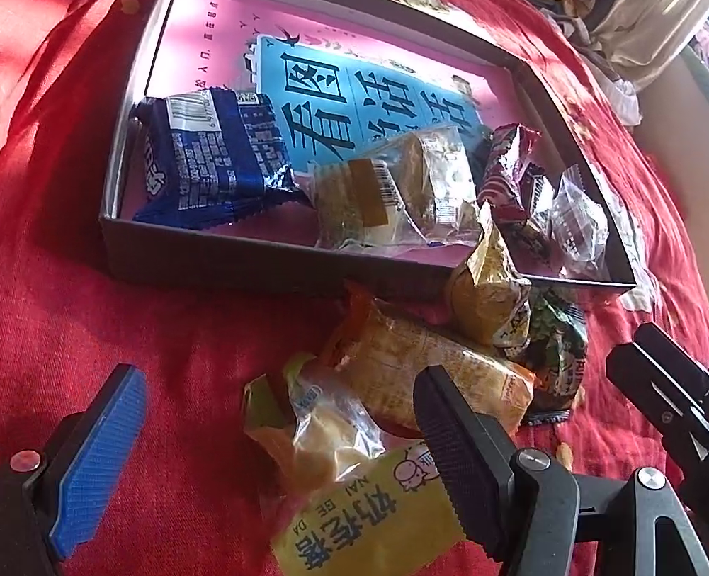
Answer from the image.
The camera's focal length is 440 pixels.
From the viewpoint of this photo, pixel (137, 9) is 0.198 m away.
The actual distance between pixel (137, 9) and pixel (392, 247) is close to 0.206 m.
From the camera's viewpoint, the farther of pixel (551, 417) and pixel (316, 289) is pixel (551, 417).
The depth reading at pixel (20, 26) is 0.153 m.
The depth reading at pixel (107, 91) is 0.164 m.
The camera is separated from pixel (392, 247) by 0.169 m.
